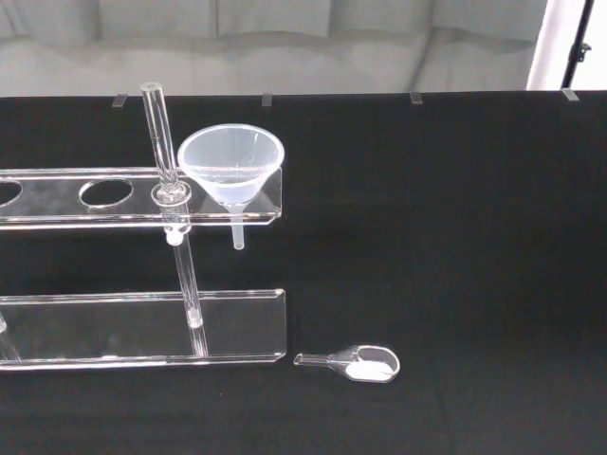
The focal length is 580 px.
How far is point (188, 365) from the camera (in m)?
0.595
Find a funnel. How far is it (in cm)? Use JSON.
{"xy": [230, 158], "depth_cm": 52.1}
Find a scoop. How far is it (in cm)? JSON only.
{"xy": [365, 364], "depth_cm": 59.1}
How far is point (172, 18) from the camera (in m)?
1.186
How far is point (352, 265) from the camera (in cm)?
71.1
